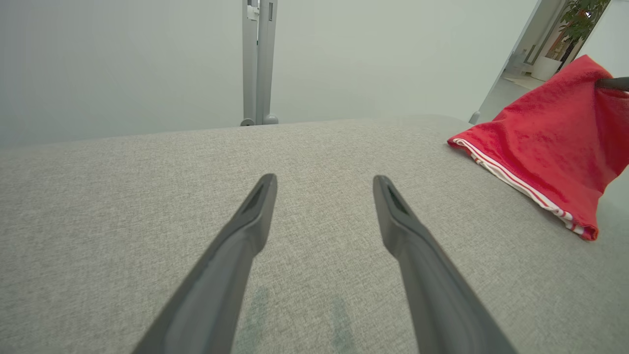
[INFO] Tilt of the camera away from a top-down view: 54°
